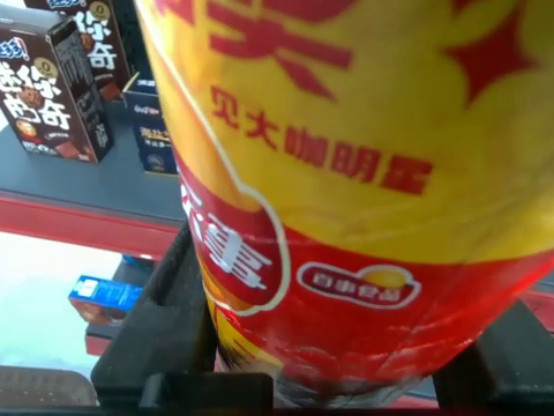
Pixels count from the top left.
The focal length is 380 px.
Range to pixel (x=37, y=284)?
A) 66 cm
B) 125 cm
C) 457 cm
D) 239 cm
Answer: B)
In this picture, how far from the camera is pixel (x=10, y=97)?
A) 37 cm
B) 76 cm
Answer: A)
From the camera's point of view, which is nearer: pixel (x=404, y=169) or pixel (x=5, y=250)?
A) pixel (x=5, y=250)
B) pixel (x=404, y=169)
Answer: B)
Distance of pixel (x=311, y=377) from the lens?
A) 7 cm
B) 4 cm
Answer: A)
